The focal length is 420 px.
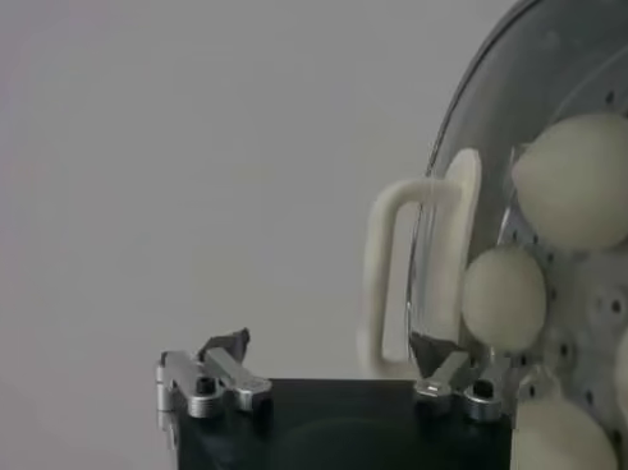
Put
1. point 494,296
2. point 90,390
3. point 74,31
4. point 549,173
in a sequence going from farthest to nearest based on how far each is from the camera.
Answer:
point 90,390, point 74,31, point 494,296, point 549,173

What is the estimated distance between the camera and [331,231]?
0.519 metres

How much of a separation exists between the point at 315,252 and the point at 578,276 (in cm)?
31.1

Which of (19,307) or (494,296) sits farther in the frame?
(19,307)

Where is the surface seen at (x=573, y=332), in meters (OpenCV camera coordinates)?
(0.162, 0.061, 0.259)

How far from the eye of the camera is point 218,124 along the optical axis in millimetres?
495

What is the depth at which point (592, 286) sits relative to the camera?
0.245m

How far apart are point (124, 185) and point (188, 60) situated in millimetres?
164

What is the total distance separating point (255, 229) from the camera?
20.29 inches

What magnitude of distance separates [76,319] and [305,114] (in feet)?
1.226

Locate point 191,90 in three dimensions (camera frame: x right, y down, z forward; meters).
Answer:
(-0.143, -0.168, 0.488)

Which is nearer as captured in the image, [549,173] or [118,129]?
[549,173]

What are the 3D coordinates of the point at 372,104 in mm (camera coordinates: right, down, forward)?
(70, -156, 501)

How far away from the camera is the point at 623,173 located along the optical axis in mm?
202

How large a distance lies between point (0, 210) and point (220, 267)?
0.866ft

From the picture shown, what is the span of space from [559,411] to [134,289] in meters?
0.453

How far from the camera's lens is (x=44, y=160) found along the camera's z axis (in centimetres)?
48.9

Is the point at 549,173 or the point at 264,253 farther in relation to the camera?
the point at 264,253

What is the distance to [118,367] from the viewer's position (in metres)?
0.522

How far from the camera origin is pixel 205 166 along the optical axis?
0.500 m

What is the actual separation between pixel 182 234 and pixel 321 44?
10.99 inches

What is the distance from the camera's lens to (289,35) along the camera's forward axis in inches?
19.23

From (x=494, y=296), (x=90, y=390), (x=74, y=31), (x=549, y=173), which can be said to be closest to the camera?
(x=549, y=173)
